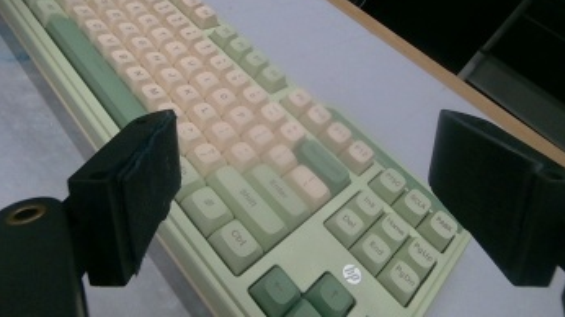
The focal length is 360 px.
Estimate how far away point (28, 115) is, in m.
0.215
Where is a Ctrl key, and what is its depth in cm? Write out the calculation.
Position in the image: (232, 241)
Edges: (222, 228), (250, 264)
Apparent size = √((250 - 222)² + (264 - 228)²) = 46 px
Physical size ≈ 2.1 cm
Depth = focal length · physical size / apparent size = 360 · 2.1 / 46 = 16.4 cm
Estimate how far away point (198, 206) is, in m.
0.176
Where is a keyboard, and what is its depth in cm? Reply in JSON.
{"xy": [304, 231], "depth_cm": 19.1}
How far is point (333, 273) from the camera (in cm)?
17.9
